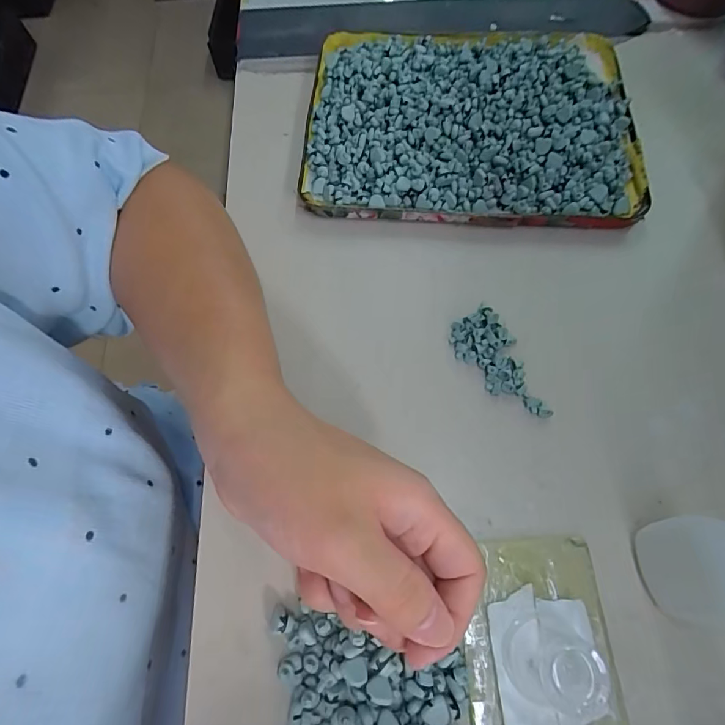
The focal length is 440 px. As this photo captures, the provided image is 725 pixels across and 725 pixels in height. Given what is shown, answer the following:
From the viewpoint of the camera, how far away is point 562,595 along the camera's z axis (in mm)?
218

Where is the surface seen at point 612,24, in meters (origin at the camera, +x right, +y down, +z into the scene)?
(0.258, -0.348, 0.454)

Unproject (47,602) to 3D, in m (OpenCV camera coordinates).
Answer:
(-0.145, 0.110, 0.202)

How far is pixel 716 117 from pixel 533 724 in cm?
45.1

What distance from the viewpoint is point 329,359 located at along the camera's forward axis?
0.269 m

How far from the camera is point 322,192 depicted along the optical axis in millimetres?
320

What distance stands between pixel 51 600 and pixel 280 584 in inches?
4.10

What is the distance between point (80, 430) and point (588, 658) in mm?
256

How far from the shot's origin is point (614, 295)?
0.296 metres

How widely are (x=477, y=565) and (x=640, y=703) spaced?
4.69 inches

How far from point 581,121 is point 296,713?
408 millimetres

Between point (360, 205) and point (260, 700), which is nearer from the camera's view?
point (260, 700)

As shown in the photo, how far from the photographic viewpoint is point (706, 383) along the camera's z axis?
26.8 cm

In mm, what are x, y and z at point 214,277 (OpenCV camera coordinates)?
(-73, -42, 216)

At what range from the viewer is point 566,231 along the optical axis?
309mm

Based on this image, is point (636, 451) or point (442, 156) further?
point (442, 156)

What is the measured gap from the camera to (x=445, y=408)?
26.9 cm

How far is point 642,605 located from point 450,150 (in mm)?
310

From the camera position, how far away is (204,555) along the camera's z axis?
226 millimetres

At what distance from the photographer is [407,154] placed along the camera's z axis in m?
0.325

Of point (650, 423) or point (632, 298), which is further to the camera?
point (632, 298)

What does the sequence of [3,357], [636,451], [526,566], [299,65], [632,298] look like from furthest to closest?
1. [299,65]
2. [632,298]
3. [636,451]
4. [526,566]
5. [3,357]

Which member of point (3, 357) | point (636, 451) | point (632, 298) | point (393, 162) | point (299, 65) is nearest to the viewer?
point (3, 357)
